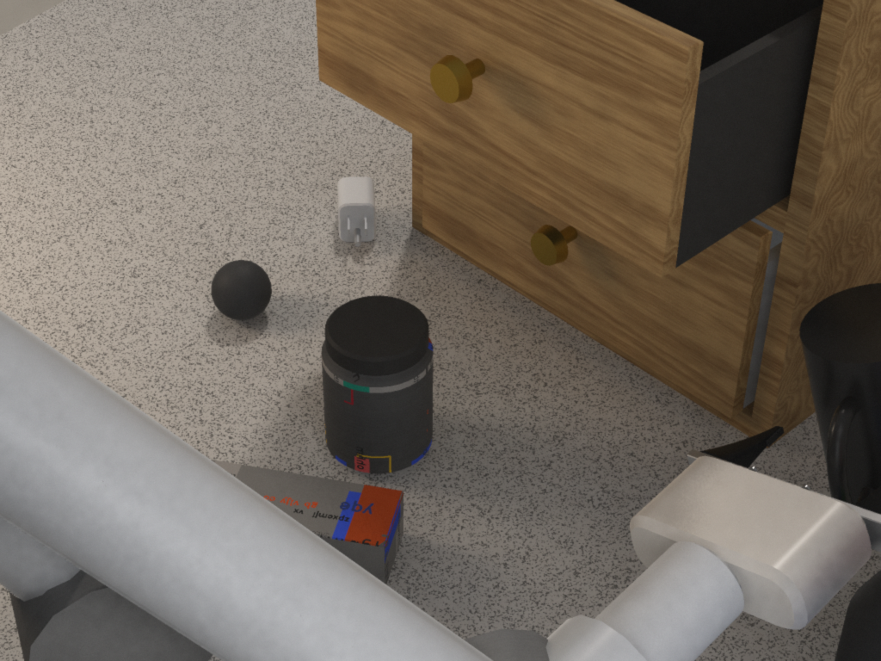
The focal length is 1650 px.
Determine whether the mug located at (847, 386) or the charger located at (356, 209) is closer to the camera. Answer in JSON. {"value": "mug"}
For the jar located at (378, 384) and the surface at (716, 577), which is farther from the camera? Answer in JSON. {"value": "jar located at (378, 384)"}
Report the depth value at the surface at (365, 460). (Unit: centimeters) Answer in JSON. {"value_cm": 104.1}
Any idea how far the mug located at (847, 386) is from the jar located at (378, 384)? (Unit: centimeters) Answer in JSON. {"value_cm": 28.6}
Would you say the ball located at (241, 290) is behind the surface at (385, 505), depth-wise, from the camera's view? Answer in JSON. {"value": true}
